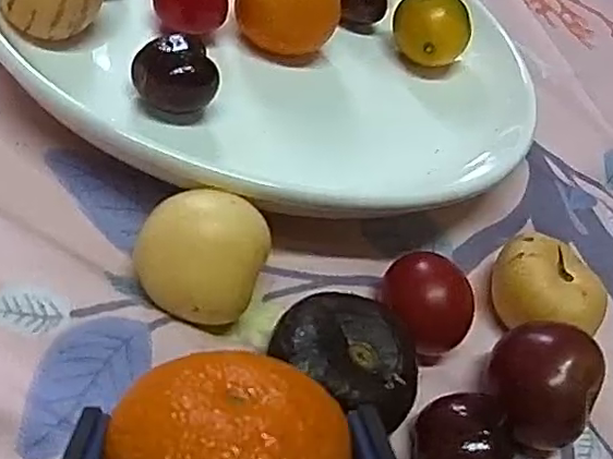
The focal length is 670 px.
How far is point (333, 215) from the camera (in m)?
0.210
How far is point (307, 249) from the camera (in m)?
0.225
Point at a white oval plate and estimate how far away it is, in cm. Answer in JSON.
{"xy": [334, 149], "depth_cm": 25.8}
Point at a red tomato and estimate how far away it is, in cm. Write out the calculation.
Position in the image: (427, 302)
Opposite edges: (402, 256), (459, 344)
Span in pixels = √((459 - 402)² + (344 - 256)²) = 105 px
Physical span ≈ 3.3 cm
Distance = focal length · physical span / span in pixels = 670 · 3.3 / 105 = 21.1 cm
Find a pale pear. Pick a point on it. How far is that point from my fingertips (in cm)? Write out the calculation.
Where the fingertips would meet: pixel (225, 427), depth ≈ 13.1 cm
Pale pear: pixel (203, 255), depth ≈ 18.1 cm
Ahead = object depth - fingertip depth = 18.1 - 13.1 = 5.0 cm
Right of the fingertips ≈ -0.6 cm
Down from the fingertips ≈ -3.4 cm
Distance = √(ahead² + right² + down²) = √(5.0² + (-0.6)² + (-3.4)²) = 6.1 cm
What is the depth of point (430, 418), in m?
0.176
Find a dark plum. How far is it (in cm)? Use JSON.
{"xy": [345, 351], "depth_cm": 17.7}
